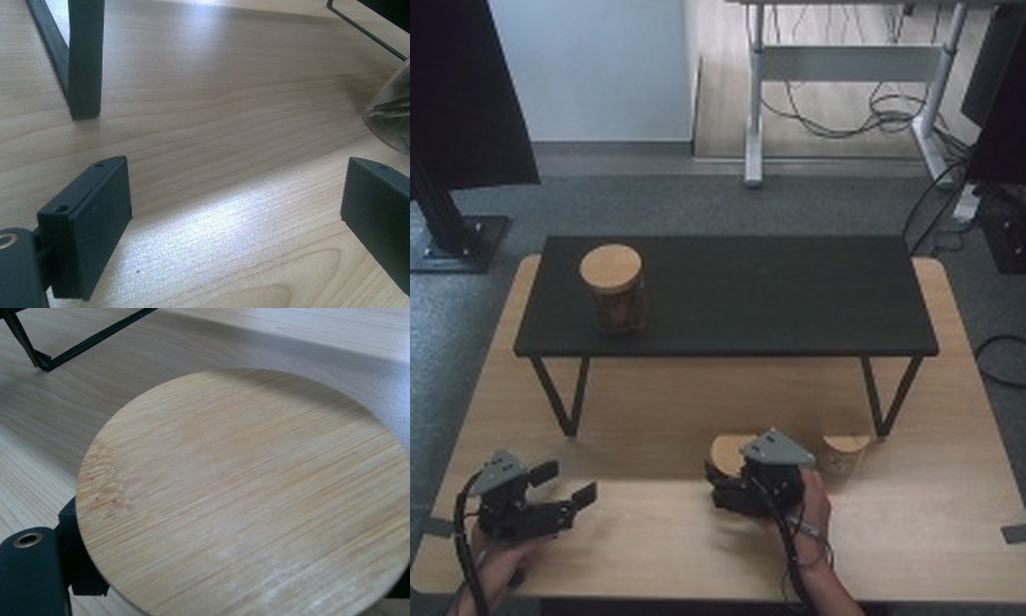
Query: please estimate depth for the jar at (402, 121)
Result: I'd say 21.4 centimetres.
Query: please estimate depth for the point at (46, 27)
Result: I'd say 19.0 centimetres.
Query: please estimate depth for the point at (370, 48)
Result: I'd say 39.2 centimetres.
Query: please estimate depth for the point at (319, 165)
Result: I'd say 18.1 centimetres.
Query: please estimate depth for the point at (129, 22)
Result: I'd say 23.1 centimetres.
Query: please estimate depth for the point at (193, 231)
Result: I'd say 12.5 centimetres.
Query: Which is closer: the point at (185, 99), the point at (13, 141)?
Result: The point at (13, 141) is the nearer one.
